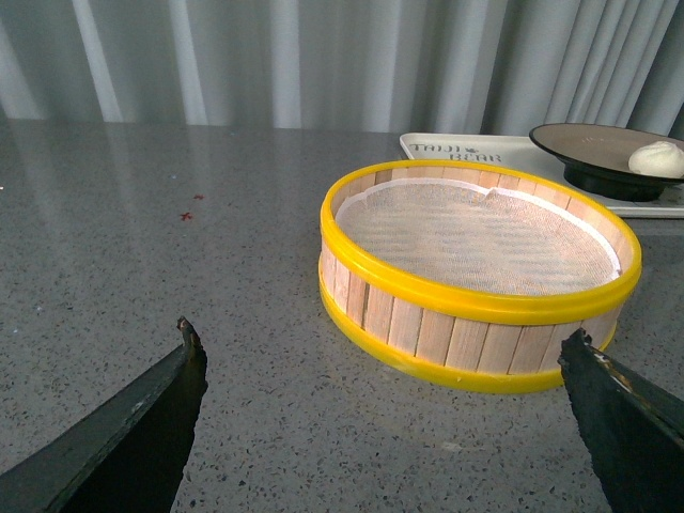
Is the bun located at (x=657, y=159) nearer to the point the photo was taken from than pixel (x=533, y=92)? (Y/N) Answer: Y
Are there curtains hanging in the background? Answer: Yes, grey ones
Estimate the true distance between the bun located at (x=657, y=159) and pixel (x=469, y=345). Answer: My estimate is 41.1 centimeters.
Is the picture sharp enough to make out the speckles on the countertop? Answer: Yes, it's quite sharp
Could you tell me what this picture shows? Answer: A round wooden-sided container with yellow rims sits on a speckled grey surface between two dark gripper fingers, with a pale tray, a dark pan holding a whitish lump, and grey curtains behind it.
